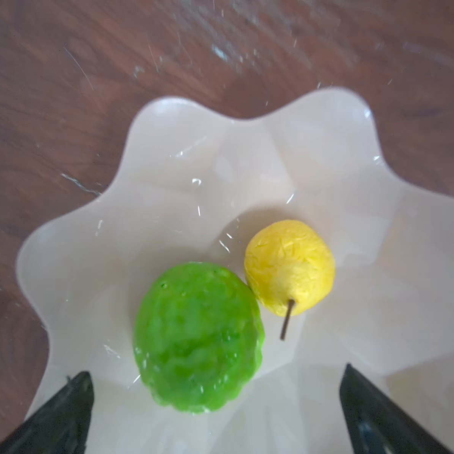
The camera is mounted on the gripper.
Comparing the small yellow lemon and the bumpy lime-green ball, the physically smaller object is the small yellow lemon.
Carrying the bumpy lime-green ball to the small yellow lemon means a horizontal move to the right in the frame.
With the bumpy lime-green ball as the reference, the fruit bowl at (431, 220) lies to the right in the picture.
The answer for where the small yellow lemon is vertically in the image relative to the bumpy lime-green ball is up.
